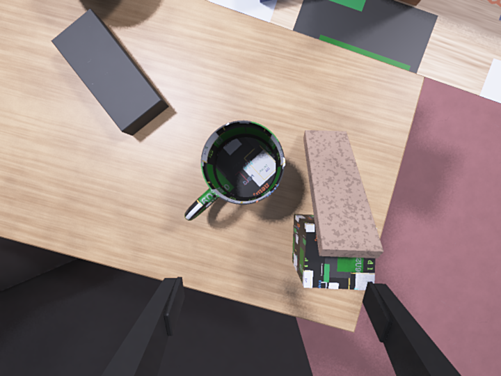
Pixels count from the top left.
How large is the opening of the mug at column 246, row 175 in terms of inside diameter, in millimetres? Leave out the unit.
69
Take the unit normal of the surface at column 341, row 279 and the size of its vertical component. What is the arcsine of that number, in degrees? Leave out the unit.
90
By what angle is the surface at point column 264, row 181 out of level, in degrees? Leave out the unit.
0
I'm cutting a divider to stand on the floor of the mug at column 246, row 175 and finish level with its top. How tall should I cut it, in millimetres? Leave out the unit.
65
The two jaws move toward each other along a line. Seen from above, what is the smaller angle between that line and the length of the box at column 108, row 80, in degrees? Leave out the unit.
51
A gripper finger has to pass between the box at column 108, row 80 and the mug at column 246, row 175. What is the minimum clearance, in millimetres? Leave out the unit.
75
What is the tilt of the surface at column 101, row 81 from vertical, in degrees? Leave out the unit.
90
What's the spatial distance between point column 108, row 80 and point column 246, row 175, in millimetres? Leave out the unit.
173
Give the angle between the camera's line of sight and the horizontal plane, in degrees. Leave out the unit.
88
